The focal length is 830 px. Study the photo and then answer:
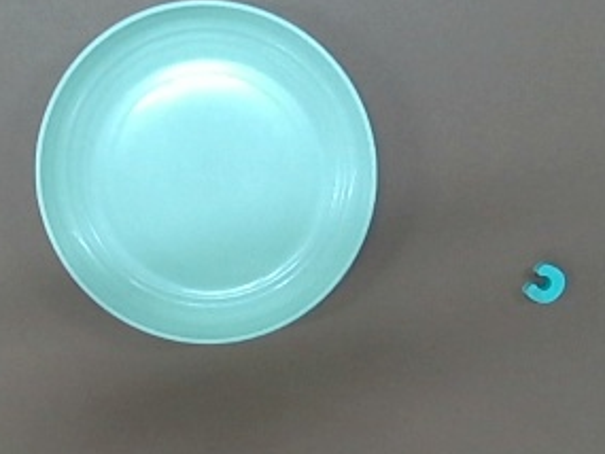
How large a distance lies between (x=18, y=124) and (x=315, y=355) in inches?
9.17

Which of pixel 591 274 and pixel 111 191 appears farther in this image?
pixel 591 274

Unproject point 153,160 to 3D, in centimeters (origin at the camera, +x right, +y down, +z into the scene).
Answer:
(-8.9, -3.9, 49.5)

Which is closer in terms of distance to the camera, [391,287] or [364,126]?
[364,126]

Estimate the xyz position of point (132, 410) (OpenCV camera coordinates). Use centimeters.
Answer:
(-11.2, 12.1, 52.5)

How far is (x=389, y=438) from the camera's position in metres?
0.544

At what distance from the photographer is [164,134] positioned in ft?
1.619

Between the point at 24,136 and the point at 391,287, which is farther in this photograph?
the point at 391,287

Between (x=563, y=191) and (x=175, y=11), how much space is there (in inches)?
10.14

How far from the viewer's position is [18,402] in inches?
20.40

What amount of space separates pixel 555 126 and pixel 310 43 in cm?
16.0

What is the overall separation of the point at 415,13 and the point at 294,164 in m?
0.110

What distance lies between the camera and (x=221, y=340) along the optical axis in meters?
0.494

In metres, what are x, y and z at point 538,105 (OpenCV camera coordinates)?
(0.140, -0.071, 0.516)

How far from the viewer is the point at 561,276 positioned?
528 mm

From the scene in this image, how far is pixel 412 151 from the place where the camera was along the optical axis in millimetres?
514

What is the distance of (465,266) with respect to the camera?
52.8cm

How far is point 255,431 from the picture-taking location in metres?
0.535

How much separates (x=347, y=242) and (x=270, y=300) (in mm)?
58

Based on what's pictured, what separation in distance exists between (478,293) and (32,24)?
1.038ft

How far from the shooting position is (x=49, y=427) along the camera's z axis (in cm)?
52.3
